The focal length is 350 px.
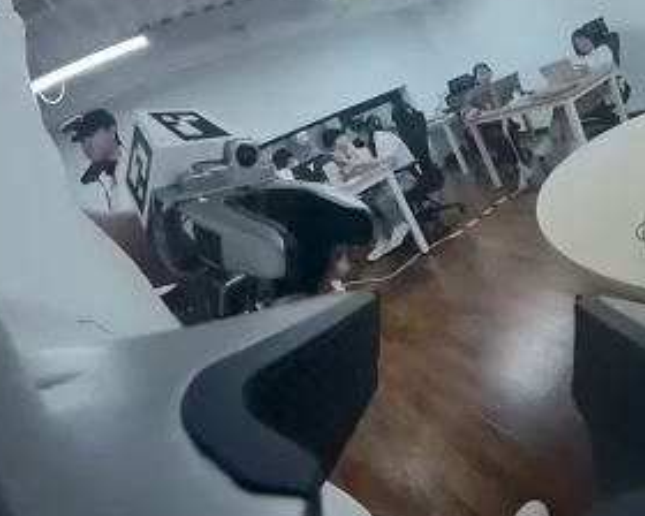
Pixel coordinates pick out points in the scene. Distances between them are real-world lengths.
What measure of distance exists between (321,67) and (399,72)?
1016 mm

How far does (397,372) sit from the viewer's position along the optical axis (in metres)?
1.55

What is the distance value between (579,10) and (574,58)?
1.577 ft

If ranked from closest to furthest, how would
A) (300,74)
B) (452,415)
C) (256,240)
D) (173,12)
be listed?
(256,240)
(452,415)
(173,12)
(300,74)

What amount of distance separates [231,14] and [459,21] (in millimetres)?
2566

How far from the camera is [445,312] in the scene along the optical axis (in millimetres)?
1702

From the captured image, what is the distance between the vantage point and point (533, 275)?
1.50 metres

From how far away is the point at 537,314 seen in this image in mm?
1291

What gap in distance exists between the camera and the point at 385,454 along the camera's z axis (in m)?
1.23

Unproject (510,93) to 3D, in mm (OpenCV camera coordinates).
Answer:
(1321, -1181, 2095)

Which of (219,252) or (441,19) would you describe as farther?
(441,19)

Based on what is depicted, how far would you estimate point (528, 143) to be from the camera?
2.50 m

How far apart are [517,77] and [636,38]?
124.9 centimetres

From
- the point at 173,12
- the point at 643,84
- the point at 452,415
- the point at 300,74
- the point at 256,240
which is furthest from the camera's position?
the point at 300,74

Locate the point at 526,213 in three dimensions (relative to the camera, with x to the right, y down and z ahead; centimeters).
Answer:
(130.1, -23.5, 202.0)

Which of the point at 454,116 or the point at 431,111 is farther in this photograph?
the point at 431,111

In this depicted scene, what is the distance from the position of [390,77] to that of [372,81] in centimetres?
26.3

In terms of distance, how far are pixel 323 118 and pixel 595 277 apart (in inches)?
147.51

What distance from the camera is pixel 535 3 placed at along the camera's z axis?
2.28 meters

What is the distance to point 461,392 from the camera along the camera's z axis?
1245mm

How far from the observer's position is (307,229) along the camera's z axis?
0.27m

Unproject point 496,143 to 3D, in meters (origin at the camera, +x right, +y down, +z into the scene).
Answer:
(1.461, -0.947, 2.648)

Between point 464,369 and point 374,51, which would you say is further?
point 374,51
